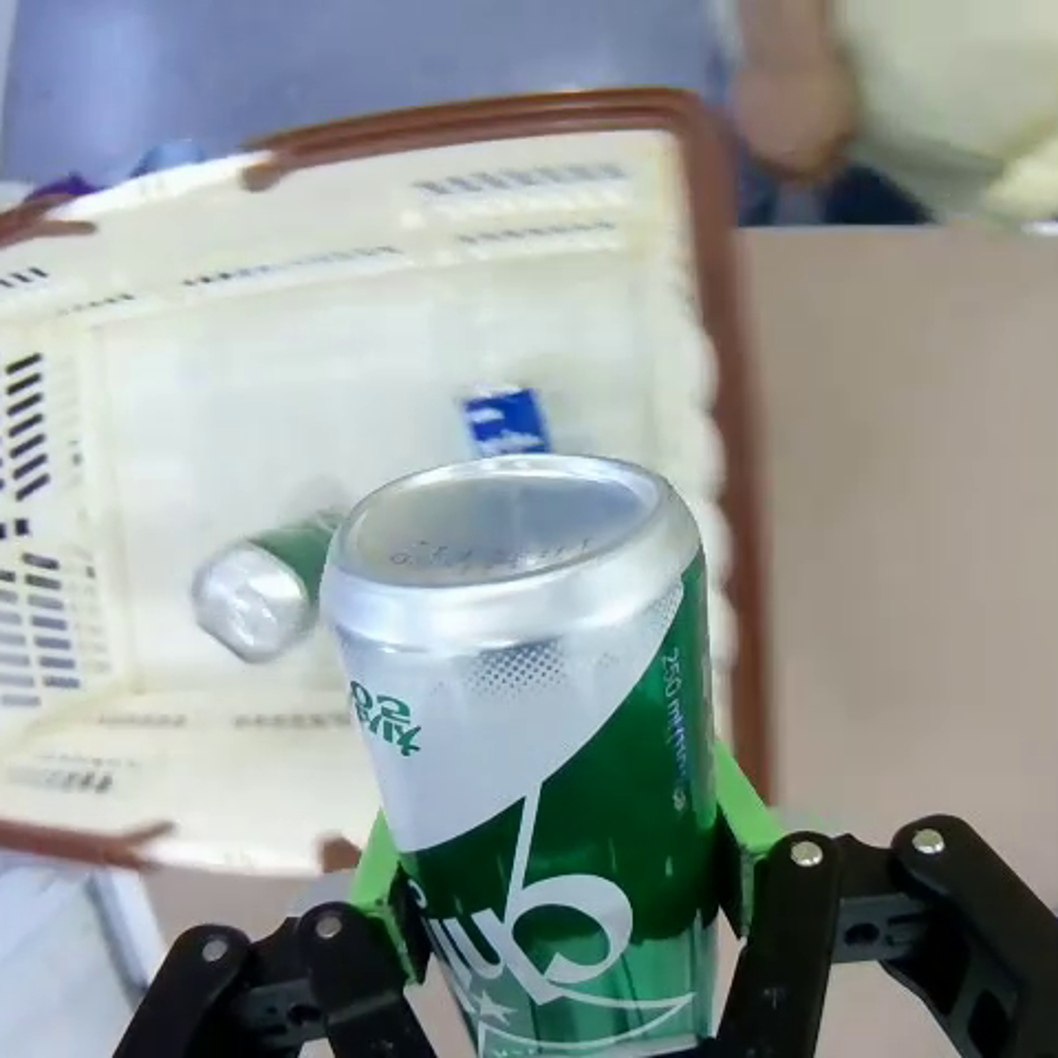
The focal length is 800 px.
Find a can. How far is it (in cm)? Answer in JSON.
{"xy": [514, 600], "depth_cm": 8.8}
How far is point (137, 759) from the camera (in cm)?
35.2
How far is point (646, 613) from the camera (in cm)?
9.2
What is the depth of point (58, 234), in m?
0.233
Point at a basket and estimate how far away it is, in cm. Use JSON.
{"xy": [89, 391], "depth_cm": 42.0}
